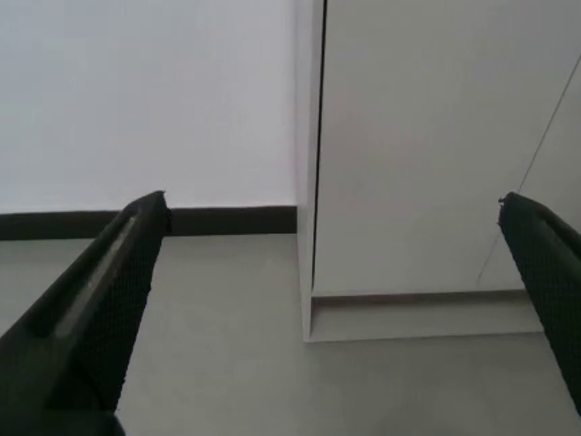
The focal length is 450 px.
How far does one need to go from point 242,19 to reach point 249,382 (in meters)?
0.418

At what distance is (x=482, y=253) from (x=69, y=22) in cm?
51.2

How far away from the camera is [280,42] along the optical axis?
0.514m

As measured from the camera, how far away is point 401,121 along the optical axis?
0.352 meters

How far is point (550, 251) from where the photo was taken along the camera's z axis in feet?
0.330

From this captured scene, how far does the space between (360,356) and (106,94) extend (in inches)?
17.70

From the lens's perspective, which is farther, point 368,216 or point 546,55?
point 368,216

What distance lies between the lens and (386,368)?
53.9 centimetres

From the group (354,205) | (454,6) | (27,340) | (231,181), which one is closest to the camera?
(27,340)

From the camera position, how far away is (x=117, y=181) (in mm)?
628

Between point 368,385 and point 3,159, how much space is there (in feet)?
1.819

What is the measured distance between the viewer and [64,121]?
56.6 cm

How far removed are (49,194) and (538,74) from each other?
0.618 metres

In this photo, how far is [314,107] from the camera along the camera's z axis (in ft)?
1.117

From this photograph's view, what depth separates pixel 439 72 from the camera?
0.327 metres

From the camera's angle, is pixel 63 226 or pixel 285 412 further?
pixel 63 226

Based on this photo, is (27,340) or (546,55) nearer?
(27,340)

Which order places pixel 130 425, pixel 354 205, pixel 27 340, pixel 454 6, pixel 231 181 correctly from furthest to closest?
pixel 231 181, pixel 130 425, pixel 354 205, pixel 454 6, pixel 27 340

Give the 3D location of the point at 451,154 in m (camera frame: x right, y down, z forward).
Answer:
(0.137, -0.054, 0.376)

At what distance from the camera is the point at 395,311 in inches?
22.68

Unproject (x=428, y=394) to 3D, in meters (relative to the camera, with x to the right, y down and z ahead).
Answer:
(0.162, 0.208, 0.514)

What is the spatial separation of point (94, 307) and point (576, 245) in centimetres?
10.3

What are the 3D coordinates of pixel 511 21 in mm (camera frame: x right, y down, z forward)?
(154, -138, 306)
